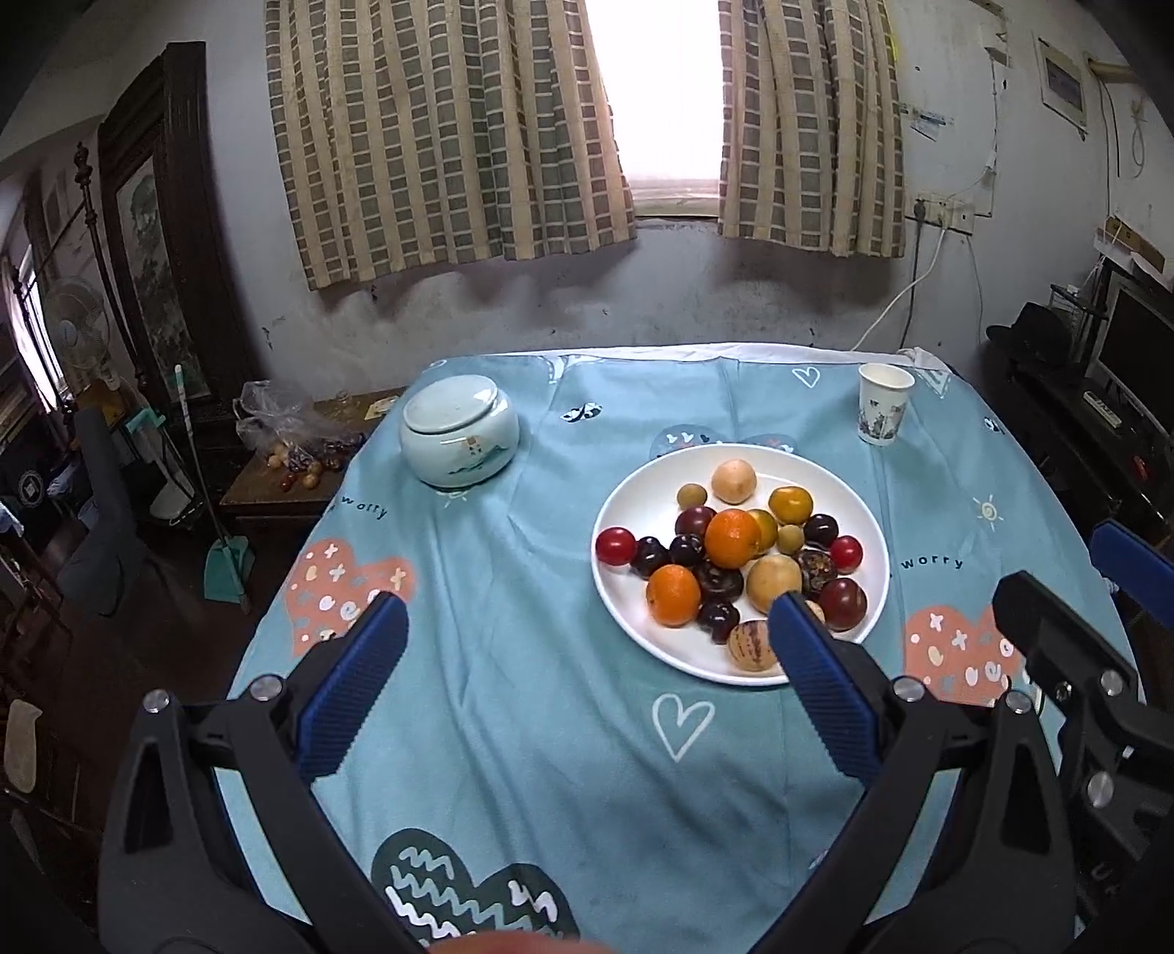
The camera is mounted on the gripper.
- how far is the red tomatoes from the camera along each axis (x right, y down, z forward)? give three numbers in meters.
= (0.022, 0.063, 0.346)
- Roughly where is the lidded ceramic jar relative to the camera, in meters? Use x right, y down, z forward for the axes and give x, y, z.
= (-0.128, -0.033, 0.444)
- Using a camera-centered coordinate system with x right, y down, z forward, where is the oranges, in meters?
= (0.106, 0.054, 0.316)
